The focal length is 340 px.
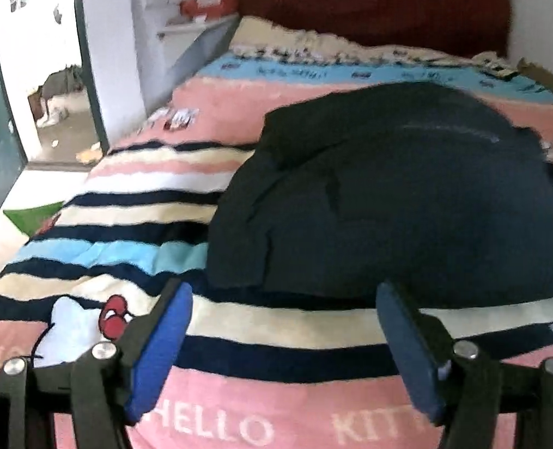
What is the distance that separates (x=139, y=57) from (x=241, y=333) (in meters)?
1.263

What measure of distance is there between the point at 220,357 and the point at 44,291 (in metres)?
0.233

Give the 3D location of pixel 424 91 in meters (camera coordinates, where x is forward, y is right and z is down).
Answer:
(0.382, 0.194, -0.171)

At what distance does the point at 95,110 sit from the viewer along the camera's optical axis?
1.295 metres

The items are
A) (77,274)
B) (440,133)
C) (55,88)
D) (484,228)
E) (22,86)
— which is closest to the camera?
(484,228)

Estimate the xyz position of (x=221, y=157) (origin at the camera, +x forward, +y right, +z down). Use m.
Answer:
(0.575, -0.097, -0.117)

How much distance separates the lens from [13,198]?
137.4cm

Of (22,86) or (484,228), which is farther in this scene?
(22,86)

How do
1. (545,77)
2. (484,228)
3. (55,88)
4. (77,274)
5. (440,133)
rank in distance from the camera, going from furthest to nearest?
(55,88) > (545,77) > (77,274) > (440,133) > (484,228)

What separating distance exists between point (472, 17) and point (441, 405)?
188.1cm

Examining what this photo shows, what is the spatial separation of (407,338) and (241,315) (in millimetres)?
256

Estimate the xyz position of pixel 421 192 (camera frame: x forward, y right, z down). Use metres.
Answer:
(0.277, 0.129, -0.027)

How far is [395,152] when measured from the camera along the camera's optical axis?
0.996 ft

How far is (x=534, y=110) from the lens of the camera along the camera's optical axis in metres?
0.872

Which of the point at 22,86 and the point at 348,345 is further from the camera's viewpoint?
the point at 22,86

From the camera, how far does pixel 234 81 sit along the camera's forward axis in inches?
40.82

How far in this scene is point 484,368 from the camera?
0.066 meters

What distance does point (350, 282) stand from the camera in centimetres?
29.6

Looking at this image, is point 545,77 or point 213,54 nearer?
point 545,77

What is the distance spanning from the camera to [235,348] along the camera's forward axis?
0.965 feet

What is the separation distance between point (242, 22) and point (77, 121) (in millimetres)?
1519

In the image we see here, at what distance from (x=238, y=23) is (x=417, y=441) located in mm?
1767

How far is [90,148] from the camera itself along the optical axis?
1746 millimetres
